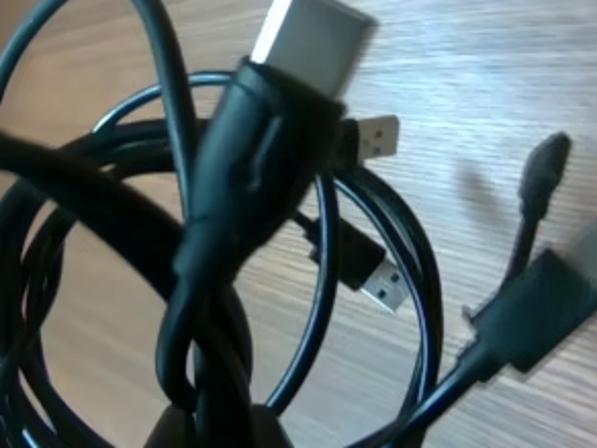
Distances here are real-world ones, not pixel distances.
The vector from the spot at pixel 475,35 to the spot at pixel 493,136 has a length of 3.7 cm.
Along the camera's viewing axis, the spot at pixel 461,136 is 24.5 cm out.
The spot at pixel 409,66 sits 26.1 cm from the camera.
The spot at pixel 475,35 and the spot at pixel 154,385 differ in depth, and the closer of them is the spot at pixel 475,35.
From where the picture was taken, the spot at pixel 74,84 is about 46.5 cm away.
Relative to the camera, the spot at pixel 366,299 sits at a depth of 27.2 cm.
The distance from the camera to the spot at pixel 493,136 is 23.6 cm.
